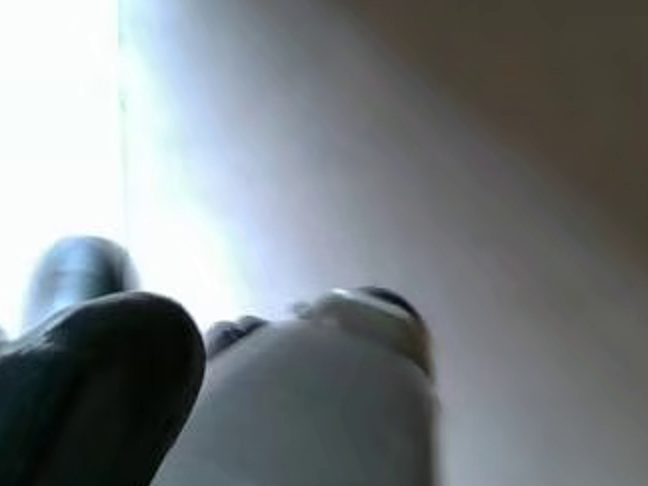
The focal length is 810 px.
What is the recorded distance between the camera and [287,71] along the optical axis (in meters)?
0.608

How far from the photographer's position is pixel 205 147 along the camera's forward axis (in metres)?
0.619

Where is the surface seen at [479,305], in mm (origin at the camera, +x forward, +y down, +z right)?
(588, 45, 116)

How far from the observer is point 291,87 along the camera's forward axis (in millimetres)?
608

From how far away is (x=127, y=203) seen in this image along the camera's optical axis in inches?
24.78

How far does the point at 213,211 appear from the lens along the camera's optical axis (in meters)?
0.619

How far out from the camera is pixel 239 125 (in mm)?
614

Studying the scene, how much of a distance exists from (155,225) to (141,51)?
13.5 centimetres

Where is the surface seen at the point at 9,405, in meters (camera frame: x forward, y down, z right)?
(0.068, 0.013, -0.026)

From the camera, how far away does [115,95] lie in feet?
2.070

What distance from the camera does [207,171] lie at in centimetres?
61.9

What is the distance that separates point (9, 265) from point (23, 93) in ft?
0.444

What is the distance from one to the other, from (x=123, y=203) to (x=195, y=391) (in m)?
0.558

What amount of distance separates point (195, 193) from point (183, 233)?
0.105 ft

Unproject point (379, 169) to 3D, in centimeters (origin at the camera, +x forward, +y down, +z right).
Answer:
(59.8, -5.6, 4.2)

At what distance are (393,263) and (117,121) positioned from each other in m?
0.240

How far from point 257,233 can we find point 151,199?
0.286ft

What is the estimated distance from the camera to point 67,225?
2.091 ft
